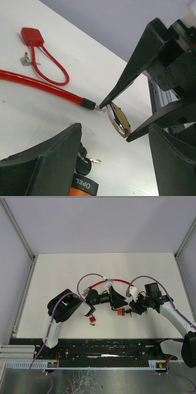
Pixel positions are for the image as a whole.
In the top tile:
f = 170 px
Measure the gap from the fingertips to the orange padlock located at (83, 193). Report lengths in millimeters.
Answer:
Approximately 98 millimeters.
